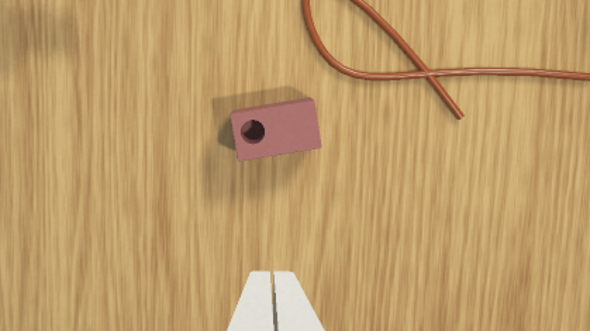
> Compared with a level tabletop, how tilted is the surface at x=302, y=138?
0°
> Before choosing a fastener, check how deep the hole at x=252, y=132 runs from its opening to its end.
1.0 inches
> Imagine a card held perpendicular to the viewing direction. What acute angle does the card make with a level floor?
10°
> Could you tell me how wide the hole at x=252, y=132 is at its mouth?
0.7 inches
